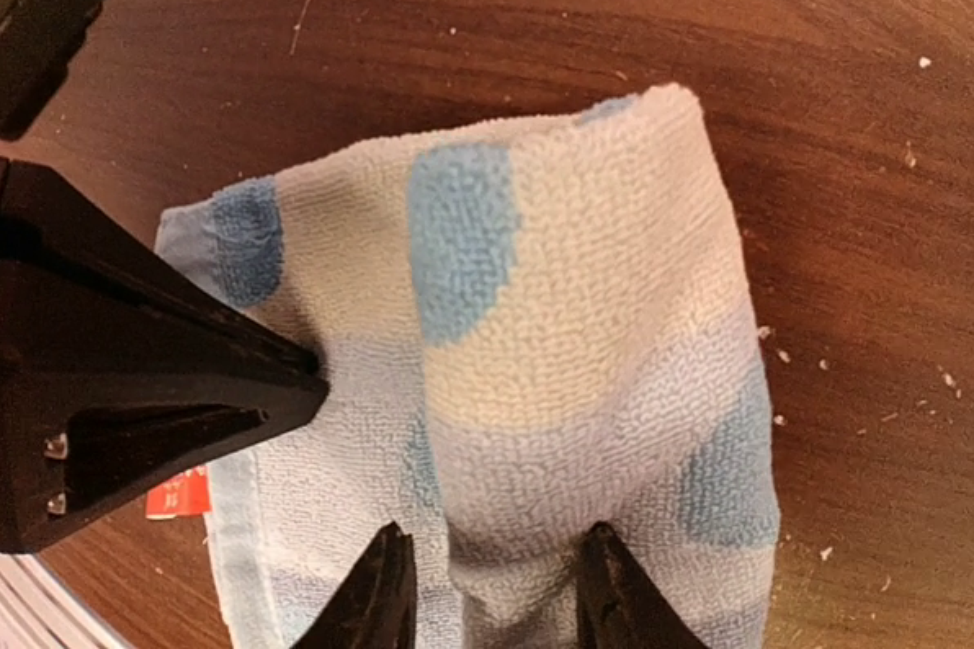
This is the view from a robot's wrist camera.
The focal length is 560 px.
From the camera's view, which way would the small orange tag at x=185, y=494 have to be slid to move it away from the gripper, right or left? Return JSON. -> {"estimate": "left"}
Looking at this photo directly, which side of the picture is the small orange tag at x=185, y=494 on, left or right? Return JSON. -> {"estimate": "left"}
